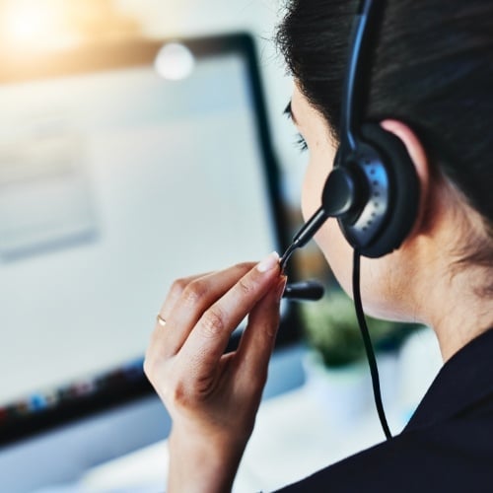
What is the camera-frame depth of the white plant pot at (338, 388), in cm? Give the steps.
Edges: (305, 355), (374, 411)
Physical size across the line of sight ≈ 11.9 cm
Apparent size = √((374 − 305)² + (411 − 355)²) = 89 px
Focal length ≈ 650 px
Distance from the camera = focal length × physical size ÷ apparent size = 650 × 11.9 ÷ 89 = 86.9 cm
